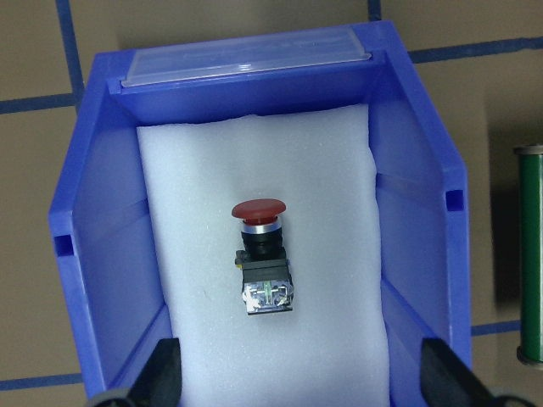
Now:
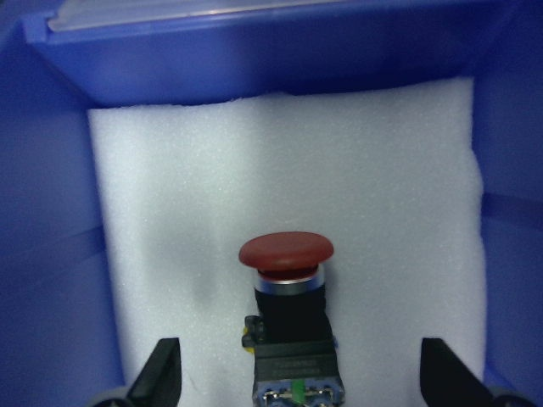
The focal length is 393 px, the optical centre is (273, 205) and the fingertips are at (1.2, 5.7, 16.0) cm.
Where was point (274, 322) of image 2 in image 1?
[253, 250]
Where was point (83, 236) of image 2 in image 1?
[136, 205]
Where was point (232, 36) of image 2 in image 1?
[225, 88]
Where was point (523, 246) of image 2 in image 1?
[400, 205]
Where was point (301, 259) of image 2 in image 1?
[266, 212]
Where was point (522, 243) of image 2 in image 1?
[399, 204]
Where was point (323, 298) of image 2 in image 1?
[280, 236]
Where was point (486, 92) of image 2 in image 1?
[373, 114]
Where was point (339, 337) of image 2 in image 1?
[293, 261]
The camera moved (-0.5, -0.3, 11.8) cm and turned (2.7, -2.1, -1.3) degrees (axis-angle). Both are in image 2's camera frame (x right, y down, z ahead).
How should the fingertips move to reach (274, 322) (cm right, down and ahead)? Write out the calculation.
Same point in image 1: (253, 250)
Lens distortion: small
Corrected for the turn = (253, 250) rotated by (-2.7, 2.1, 1.3) degrees = (266, 269)
Disparity in y = 269 - 322 = -53 px
Pixels from centre = 269 - 205 = 64 px
Depth = (focal length · move down - pixels from centre · move ahead) / disparity = (393 · (-0.3) - 64 · 11.8) / (-53) = (-117.9 - 755.2) / (-53) = -873.1 / (-53) = 16.5 cm
Right of the camera = (x - centre x) · depth / focal length = (274 - 273) · 16.5 / 393 = 0.0 cm
Down from the camera = (y - centre y) · depth / focal length = (322 - 205) · 16.5 / 393 = 4.9 cm
Offset = (right, down, depth) - fingertips = (0.0, 4.9, 16.5) - (1.2, 5.7, 16.0) = (-1.2, -0.8, 0.5) cm
Is that point where the fingertips would close? maybe
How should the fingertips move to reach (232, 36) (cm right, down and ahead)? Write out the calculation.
Same point in image 1: (225, 88)
Lens distortion: small
Corrected for the turn = (225, 88) rotated by (-2.7, 2.1, 1.3) degrees = (242, 107)
Disparity in y = 107 - 36 = 71 px
Pixels from centre = 107 - 205 = -98 px
Depth = (focal length · move down - pixels from centre · move ahead) / disparity = (393 · (-0.3) - (-98) · 11.8) / 71 = (-117.9 - (-1156.4)) / 71 = 1038.5 / 71 = 14.6 cm
Right of the camera = (x - centre x) · depth / focal length = (232 - 273) · 14.6 / 393 = -1.5 cm
Down from the camera = (y - centre y) · depth / focal length = (36 - 205) · 14.6 / 393 = -6.3 cm
Offset = (right, down, depth) - fingertips = (-1.5, -6.3, 14.6) - (1.2, 5.7, 16.0) = (-2.7, -12.0, -1.4) cm
Is that point where the fingertips would close? no
